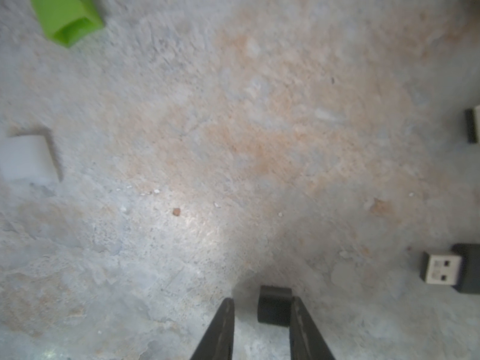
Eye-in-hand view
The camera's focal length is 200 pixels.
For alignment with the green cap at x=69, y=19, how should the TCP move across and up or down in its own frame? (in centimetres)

6.9 centimetres left and 10.7 centimetres up

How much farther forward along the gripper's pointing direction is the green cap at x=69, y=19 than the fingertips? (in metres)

about 0.026 metres

